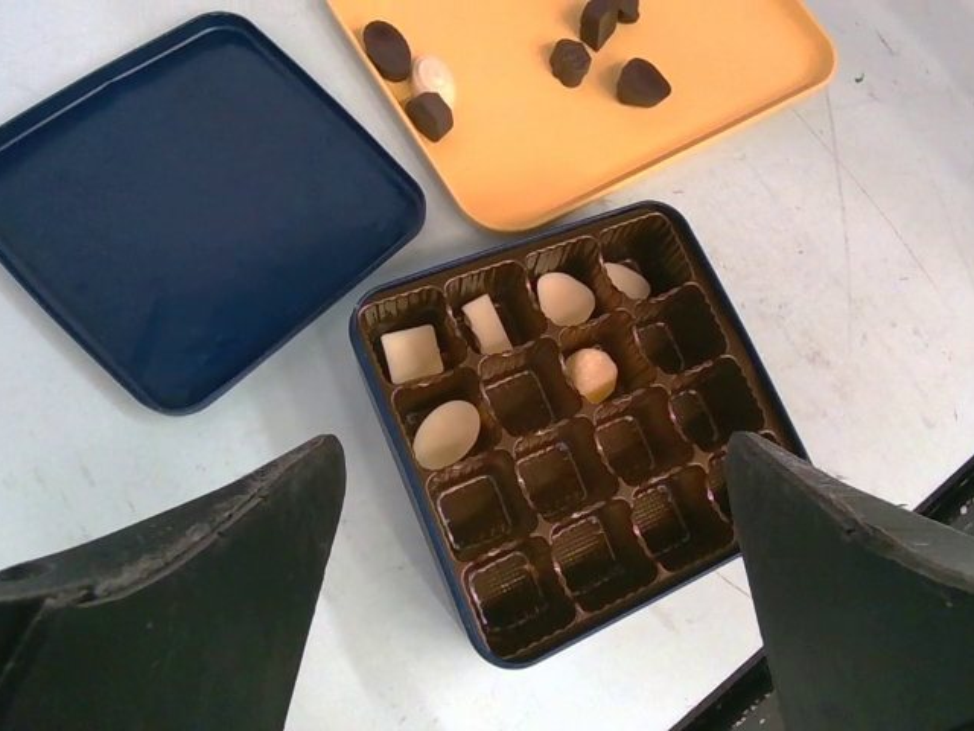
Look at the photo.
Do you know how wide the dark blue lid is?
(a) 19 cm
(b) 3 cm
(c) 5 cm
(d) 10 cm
a

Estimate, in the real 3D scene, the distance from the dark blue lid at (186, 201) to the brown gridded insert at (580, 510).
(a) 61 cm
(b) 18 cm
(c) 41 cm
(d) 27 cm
d

